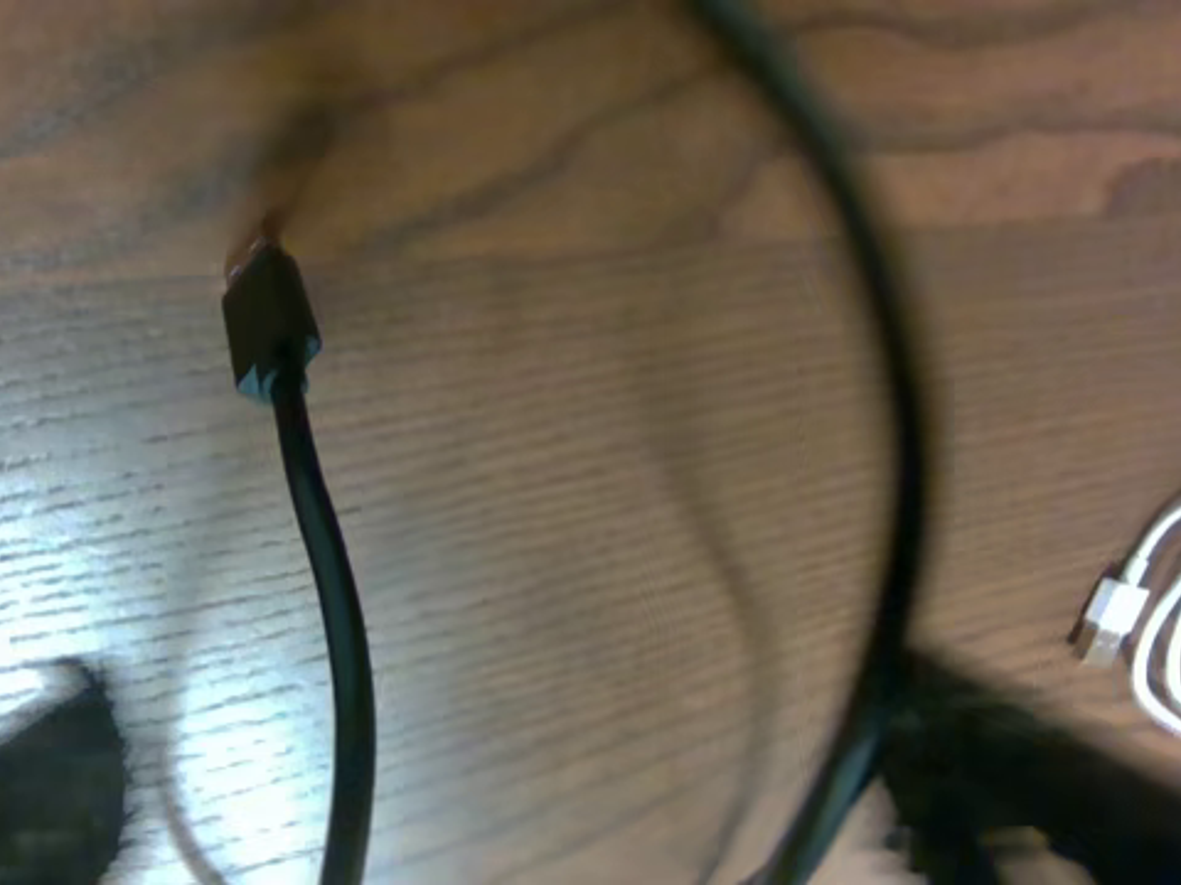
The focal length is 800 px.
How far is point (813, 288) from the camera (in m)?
0.181
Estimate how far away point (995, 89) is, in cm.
17.6
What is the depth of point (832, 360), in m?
0.188
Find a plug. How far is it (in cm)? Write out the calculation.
Position in the image: (1113, 610)
Opposite edges: (1088, 662), (1127, 582)
Size in pixels = √((1127 − 1088)² + (662 − 582)²) = 89 px
True size ≈ 2.8 cm
Depth = focal length × true size ÷ size in pixels = 800 × 2.8 ÷ 89 = 25.2 cm
